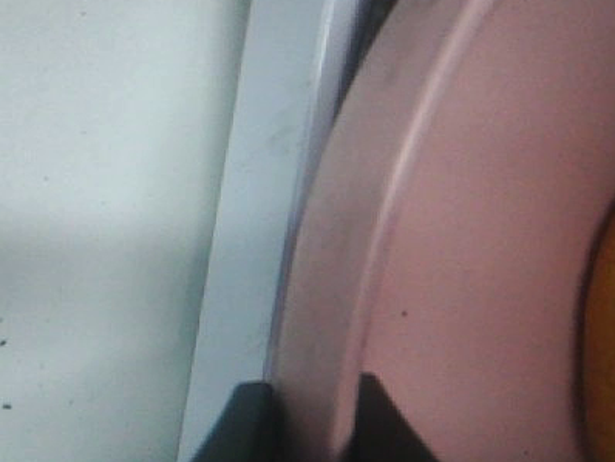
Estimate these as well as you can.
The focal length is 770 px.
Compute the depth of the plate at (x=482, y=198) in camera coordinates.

Looks like 14.2 centimeters.

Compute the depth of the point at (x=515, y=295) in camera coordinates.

Looks like 15.4 centimeters.

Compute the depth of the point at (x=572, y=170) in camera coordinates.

Looks like 15.5 centimeters.

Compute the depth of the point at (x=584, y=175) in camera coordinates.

Looks like 15.8 centimeters.

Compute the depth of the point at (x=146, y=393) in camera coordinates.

Looks like 17.6 centimeters.

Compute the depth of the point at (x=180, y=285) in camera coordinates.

Looks like 17.6 centimeters.

